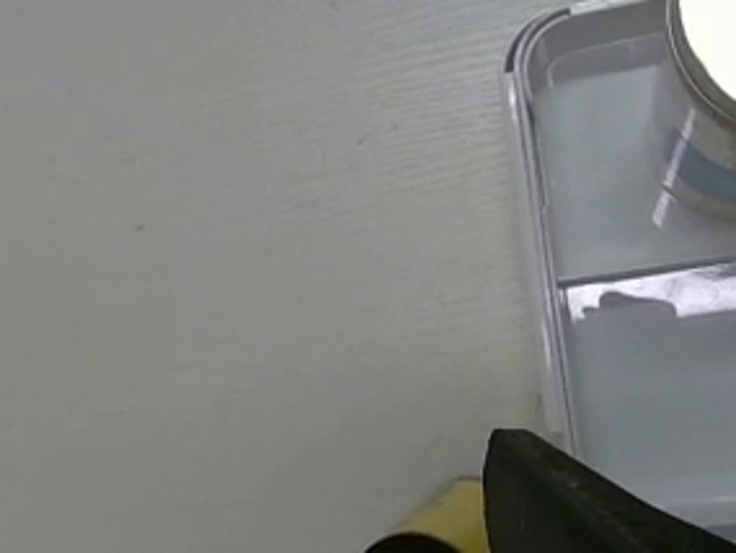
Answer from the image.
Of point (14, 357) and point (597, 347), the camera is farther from point (14, 357).
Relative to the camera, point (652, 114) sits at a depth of 35.7 centimetres.
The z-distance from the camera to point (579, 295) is 36.0 centimetres.
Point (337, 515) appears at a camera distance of 38.4 centimetres.
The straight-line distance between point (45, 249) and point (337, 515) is 16.8 centimetres.
